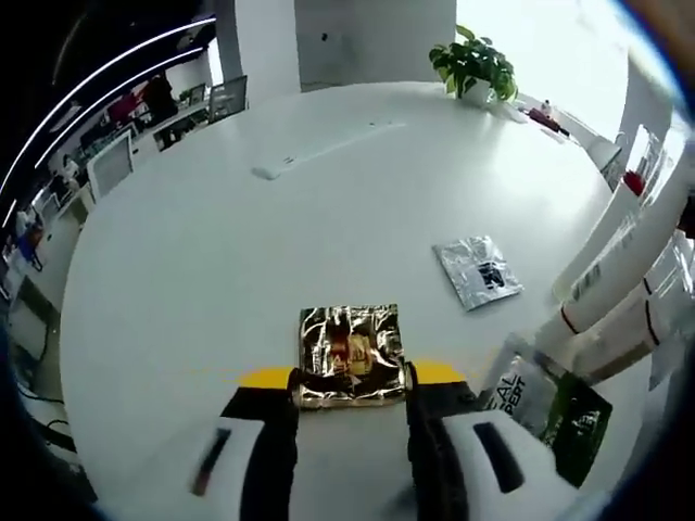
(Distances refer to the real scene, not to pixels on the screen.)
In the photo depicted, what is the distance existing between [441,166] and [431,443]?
297 mm

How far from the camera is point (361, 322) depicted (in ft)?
0.432

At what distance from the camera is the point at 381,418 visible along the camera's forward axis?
0.101m

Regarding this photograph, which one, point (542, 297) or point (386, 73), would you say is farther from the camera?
point (386, 73)

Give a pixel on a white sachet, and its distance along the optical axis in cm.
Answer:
(508, 385), 10.3 cm

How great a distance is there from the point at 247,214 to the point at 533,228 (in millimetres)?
309

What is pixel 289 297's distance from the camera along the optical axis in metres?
0.152

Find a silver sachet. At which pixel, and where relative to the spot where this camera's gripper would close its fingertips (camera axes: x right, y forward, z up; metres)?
(479, 271), offset (0.100, 0.032, 0.042)

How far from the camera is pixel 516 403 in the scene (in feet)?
0.307

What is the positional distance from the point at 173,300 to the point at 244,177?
186mm

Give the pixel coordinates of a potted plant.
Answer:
[475, 62]

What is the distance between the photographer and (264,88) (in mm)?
1861

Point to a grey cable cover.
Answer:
[326, 147]

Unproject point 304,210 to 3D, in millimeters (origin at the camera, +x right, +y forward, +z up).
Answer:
(-45, 212, 48)

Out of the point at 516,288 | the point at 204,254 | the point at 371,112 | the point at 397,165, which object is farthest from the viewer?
the point at 371,112

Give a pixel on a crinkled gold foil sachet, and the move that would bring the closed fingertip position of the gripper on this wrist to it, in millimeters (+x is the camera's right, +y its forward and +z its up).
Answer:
[350, 353], offset (2, -5, 0)

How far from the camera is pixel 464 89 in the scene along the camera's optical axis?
590 millimetres

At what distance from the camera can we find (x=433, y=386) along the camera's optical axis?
81 millimetres

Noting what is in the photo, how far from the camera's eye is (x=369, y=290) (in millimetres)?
154

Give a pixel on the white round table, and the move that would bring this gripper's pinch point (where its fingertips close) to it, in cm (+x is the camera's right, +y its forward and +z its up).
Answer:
(270, 239), offset (-6.7, 6.5, 6.9)

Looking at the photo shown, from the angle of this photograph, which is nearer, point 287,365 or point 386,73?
point 287,365

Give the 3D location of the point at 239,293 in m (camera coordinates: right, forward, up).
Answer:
(-0.084, 0.155, -0.024)

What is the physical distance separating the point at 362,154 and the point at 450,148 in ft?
0.500
